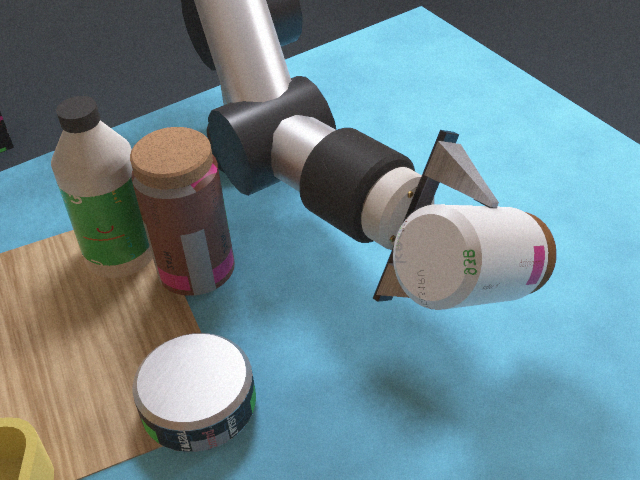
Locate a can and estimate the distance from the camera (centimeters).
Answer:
(195, 392), 59.5 centimeters

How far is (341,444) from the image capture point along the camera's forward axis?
0.60 meters

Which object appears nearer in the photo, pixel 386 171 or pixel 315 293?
pixel 386 171

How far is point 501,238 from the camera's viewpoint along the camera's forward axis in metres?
0.53

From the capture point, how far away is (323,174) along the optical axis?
0.61m

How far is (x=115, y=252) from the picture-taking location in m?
0.71

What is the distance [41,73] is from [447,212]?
6.417ft

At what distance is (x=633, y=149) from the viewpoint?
81.6 centimetres

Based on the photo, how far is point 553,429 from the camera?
0.60 m

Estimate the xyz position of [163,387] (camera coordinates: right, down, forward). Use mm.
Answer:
(-110, 103, 599)

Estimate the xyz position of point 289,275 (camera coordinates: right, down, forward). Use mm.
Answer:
(-26, 30, 721)

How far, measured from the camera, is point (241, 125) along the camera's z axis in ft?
2.14

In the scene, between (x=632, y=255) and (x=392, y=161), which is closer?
(x=392, y=161)

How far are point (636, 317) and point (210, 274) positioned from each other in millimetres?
338

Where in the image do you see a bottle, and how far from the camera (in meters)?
[99, 191], 0.663 meters

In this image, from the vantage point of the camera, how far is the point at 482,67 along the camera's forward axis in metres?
0.93

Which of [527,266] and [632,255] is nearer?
[527,266]

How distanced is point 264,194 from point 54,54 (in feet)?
5.65

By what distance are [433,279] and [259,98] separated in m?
0.23
